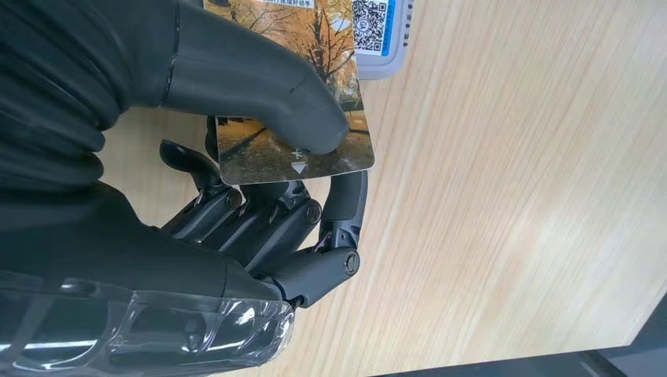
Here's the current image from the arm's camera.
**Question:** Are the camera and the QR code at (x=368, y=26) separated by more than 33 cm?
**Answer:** nope

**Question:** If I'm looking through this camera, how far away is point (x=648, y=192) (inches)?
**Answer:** 11.4 in

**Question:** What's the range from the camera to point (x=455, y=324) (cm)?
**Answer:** 28.2 cm

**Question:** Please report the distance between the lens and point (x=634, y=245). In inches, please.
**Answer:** 12.4 in

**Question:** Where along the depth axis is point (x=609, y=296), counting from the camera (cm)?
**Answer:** 33.9 cm

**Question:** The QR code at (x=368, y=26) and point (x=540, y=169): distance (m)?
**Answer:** 0.175 m

